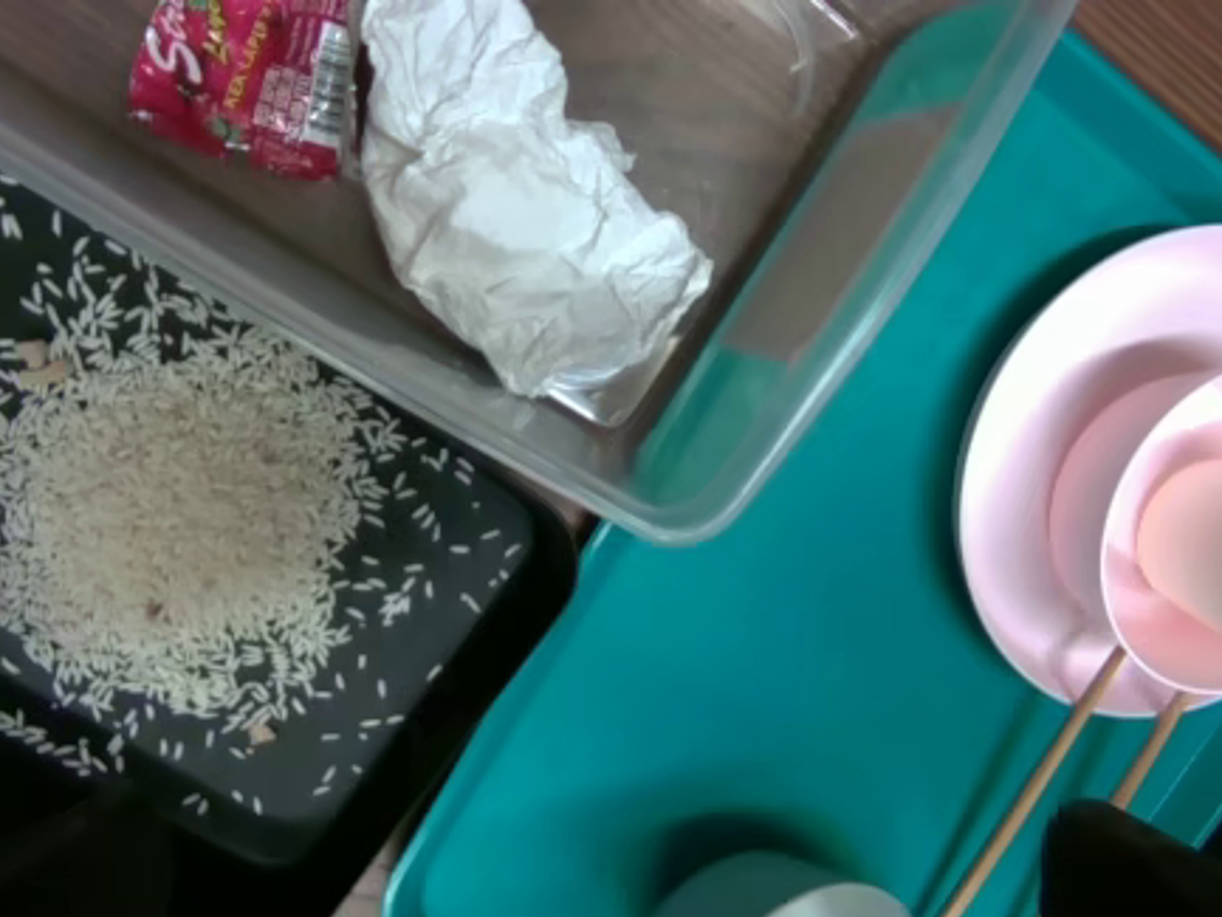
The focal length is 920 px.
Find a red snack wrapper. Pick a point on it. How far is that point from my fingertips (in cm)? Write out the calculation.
Where the fingertips would meet: at (601, 835), depth ≈ 9.5 cm
Red snack wrapper: at (246, 60), depth ≈ 25.6 cm
Forward = object depth - fingertip depth = 25.6 - 9.5 = 16.1 cm
Right of the fingertips ≈ -10.1 cm
Down from the fingertips ≈ -16.1 cm
Total distance = √(forward² + right² + down²) = √(16.1² + (-10.1)² + (-16.1)²) = 24.9 cm
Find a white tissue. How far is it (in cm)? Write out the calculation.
Pixel: (540, 258)
Edges: (392, 262), (581, 124)
Apparent span = √((581 - 392)² + (262 - 124)²) = 234 px
Physical span ≈ 6.6 cm
Depth = focal length × physical span / apparent span = 920 × 6.6 / 234 = 25.9 cm
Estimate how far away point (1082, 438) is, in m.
0.333
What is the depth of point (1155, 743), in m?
0.353
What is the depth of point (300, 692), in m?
0.320
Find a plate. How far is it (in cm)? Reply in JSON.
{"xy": [1217, 297], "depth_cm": 32.8}
